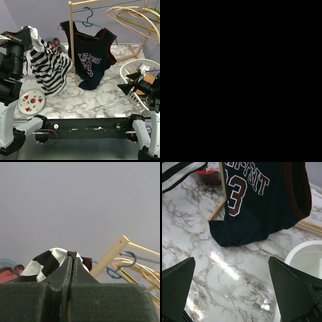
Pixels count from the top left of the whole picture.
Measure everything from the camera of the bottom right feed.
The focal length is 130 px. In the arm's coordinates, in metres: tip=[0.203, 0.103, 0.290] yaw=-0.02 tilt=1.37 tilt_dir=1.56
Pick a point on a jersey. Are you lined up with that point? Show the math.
Jersey: at (259, 212)
Where the gripper would land if lowered vertically: (238, 293)
Gap right in the picture ≈ 0.069 m
Gap up in the picture ≈ 0.216 m
Picture right, in the arm's axes = (cos(yaw), sin(yaw)) = (cos(-0.02), sin(-0.02)) = (1.000, -0.020)
Picture up, in the arm's axes = (-sin(yaw), cos(yaw)) = (0.020, 1.000)
Move = gap right · picture right + gap up · picture up = 0.069 · (1.000, -0.020) + 0.216 · (0.020, 1.000) = (0.073, 0.215) m
Goal = tip + move = (0.203, 0.103) + (0.073, 0.215) = (0.276, 0.318) m
Length of the move = √(0.073² + 0.215²) = 0.227 m
Lined up (within 0.02 m)? 0.227 ≥ 0.02, so no
